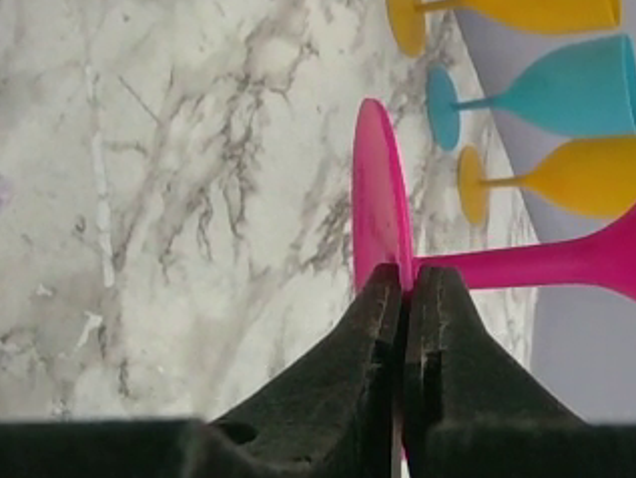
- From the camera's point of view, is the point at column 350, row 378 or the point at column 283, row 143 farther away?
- That would be the point at column 283, row 143.
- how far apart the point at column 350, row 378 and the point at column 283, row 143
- That's roughly 0.373 metres.
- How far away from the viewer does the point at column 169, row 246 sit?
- The point at column 169, row 246 sits about 0.370 metres away.
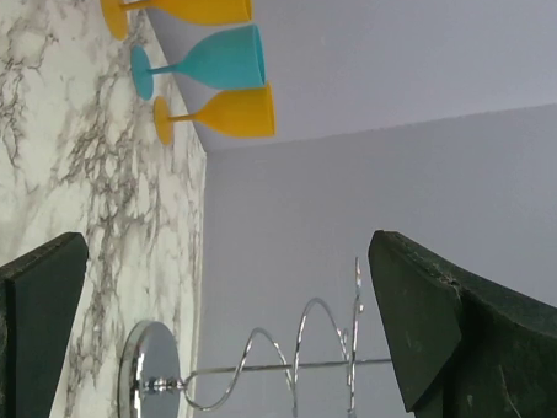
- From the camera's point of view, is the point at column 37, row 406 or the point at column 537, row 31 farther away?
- That would be the point at column 537, row 31.
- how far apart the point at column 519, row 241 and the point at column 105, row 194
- That's roughly 0.662 metres.
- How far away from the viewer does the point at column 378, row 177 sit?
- The point at column 378, row 177 sits about 0.931 metres away.
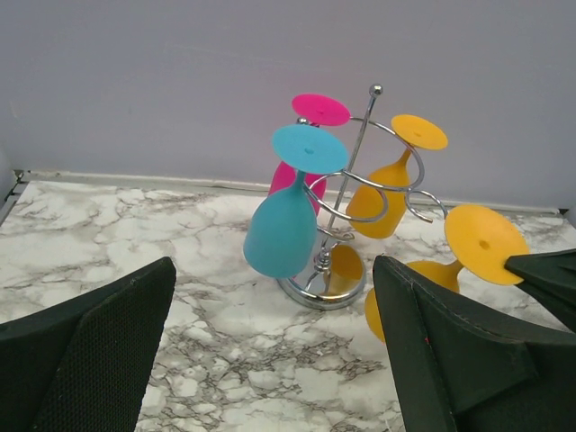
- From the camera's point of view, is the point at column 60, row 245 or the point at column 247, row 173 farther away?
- That would be the point at column 247, row 173.
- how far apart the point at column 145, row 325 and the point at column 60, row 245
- That's roughly 0.490 metres.
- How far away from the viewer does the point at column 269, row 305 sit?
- The point at column 269, row 305 sits about 0.507 metres away.
